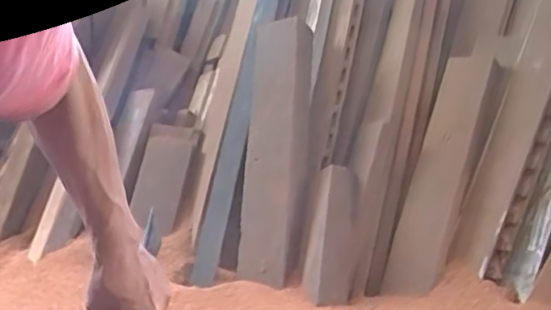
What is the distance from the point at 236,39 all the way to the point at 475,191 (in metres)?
0.749

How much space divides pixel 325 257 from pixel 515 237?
0.382m

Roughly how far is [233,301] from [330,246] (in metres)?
0.238

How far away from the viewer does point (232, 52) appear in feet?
5.122

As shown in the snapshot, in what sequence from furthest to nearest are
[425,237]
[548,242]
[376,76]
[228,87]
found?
[228,87]
[376,76]
[425,237]
[548,242]

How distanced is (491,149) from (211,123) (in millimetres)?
704

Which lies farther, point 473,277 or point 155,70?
point 155,70

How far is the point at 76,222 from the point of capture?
1510mm

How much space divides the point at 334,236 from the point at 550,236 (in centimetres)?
42.6

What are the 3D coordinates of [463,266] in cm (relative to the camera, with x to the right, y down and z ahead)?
(38.0, 22.5, 116.7)

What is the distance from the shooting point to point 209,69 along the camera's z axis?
5.297 ft

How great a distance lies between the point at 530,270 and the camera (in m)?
1.118

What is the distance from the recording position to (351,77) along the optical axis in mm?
1385

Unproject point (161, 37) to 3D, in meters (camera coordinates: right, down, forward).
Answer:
(-0.337, -0.349, 1.709)

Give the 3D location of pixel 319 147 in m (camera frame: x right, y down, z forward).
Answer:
(0.104, -0.018, 1.365)

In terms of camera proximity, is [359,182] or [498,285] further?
[359,182]

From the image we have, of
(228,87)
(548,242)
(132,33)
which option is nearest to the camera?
(548,242)

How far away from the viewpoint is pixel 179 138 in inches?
60.86

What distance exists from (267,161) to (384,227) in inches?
12.07

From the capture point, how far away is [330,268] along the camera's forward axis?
48.58 inches

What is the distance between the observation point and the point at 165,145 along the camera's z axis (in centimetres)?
154.7

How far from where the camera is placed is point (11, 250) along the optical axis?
1.658 meters
